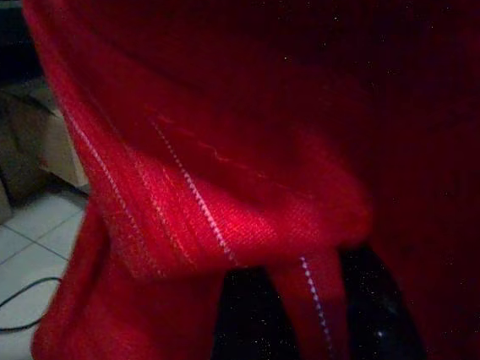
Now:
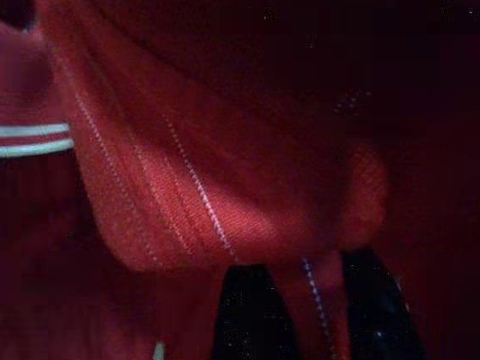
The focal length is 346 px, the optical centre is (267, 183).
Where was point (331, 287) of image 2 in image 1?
moved
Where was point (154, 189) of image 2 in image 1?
moved
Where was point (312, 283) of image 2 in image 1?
moved
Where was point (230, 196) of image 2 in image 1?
moved
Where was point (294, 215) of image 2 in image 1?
moved
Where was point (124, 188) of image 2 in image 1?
moved
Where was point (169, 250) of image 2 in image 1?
moved
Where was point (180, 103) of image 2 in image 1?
moved
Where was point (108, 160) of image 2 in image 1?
moved
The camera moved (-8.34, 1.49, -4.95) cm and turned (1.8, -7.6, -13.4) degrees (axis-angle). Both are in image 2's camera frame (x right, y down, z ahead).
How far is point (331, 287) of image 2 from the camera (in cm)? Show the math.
Same point in image 1: it moved, so can't triangulate
Depth by eye ~ 6.5 cm
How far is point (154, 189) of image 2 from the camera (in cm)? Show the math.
Same point in image 1: it moved, so can't triangulate
Depth by eye ~ 6.8 cm
